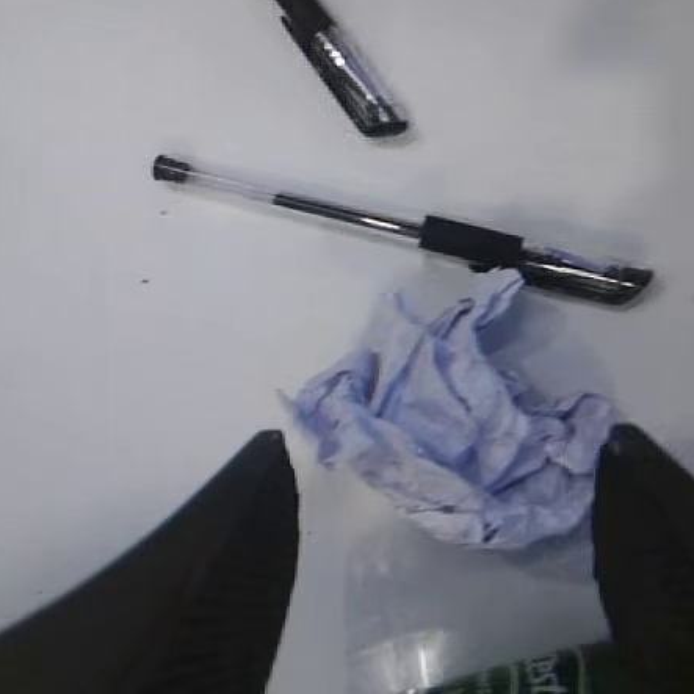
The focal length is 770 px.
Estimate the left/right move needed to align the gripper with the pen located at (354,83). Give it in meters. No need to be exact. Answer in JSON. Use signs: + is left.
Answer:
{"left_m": 0.02}
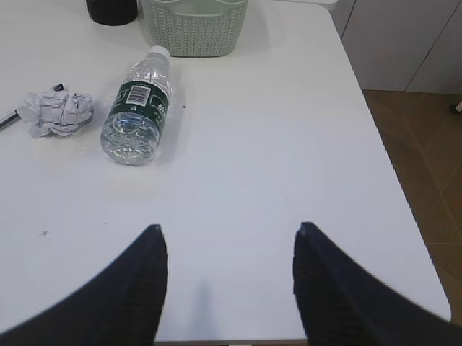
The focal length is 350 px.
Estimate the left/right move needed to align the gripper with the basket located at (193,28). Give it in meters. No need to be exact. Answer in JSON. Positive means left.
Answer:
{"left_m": 0.04}
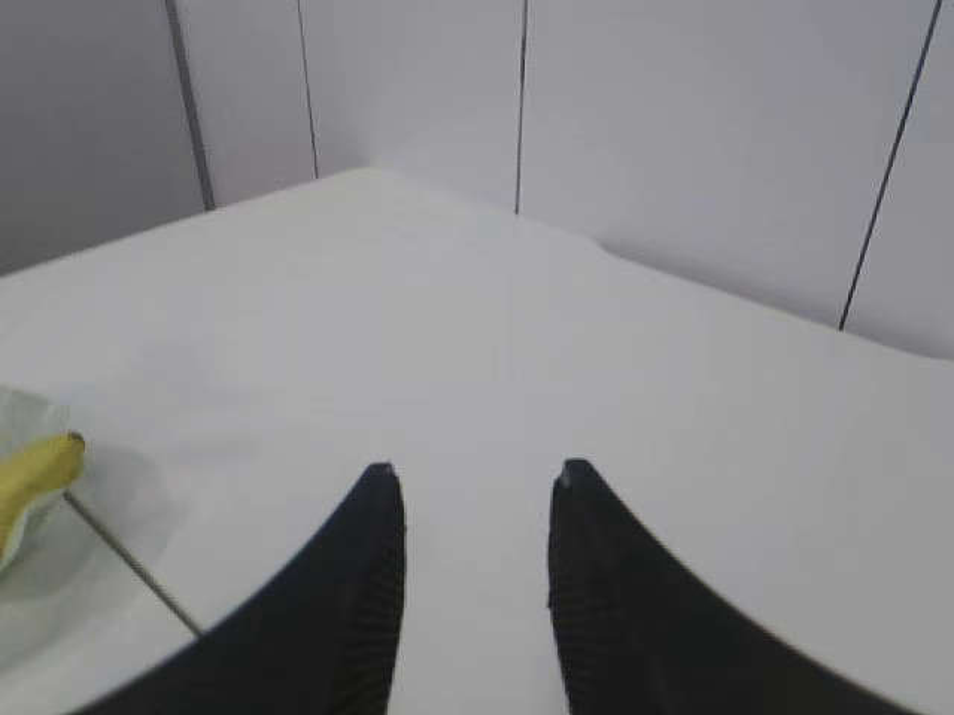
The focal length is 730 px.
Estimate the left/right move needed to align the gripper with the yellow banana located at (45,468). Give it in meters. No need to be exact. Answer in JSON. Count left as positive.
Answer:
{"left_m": 0.25}
